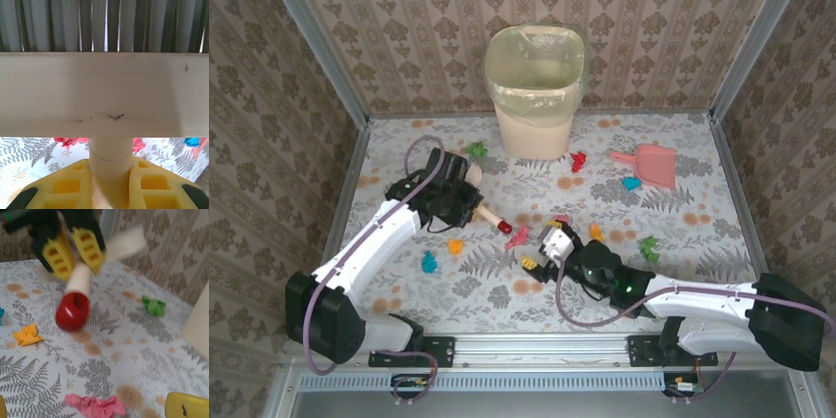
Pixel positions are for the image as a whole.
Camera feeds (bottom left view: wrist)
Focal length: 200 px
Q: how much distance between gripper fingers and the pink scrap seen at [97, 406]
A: 18.8 centimeters
